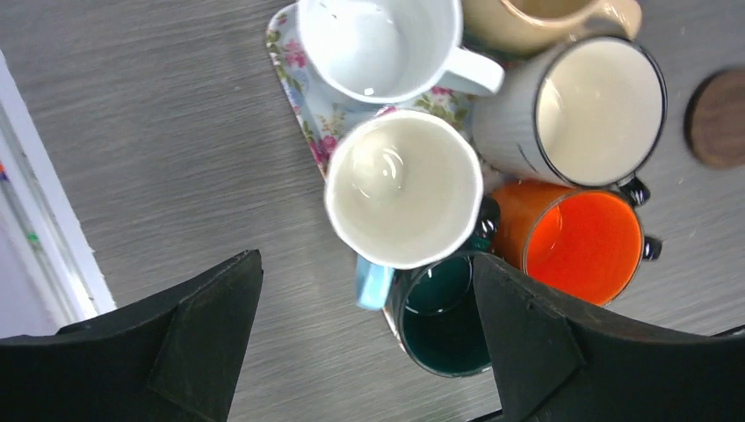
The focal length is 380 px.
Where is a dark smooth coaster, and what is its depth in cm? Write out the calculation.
Pixel: (715, 116)
Edges: (715, 74), (715, 167)
Apparent size = 167 - 74 = 93 px
Actual size ~ 8.3 cm
Distance = focal length * actual size / apparent size = 380 * 8.3 / 93 = 33.9 cm
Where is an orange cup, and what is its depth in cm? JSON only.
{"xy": [570, 237], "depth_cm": 30.4}
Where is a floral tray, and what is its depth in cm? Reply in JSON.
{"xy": [327, 119], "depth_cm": 29.5}
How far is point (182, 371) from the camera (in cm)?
8.7
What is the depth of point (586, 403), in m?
0.071
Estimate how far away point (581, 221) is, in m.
0.292
